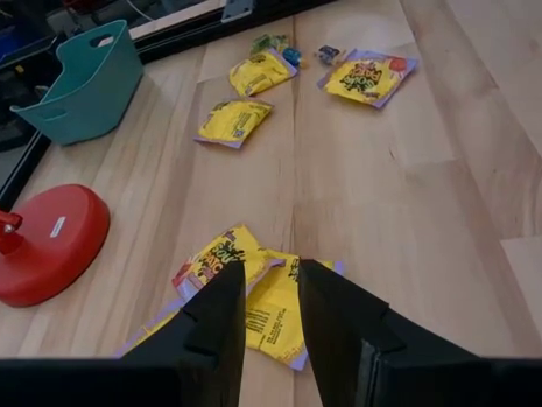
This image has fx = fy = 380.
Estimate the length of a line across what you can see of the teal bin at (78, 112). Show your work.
Real size ≈ 19.8 cm
Opposite edges: (48, 137), (129, 33)
Apparent size = √((129 - 48)² + (137 - 33)²) = 132 px
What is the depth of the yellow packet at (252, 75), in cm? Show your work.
Real size ≈ 7.3 cm
Opposite edges: (233, 85), (285, 59)
Apparent size = √((285 - 233)² + (85 - 59)²) = 58 px
Distance from the camera = focal length × real size / apparent size = 380 × 7.3 / 58 = 47.8 cm
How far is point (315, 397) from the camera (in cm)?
23.0
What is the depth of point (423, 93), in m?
0.360
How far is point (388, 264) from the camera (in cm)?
26.7
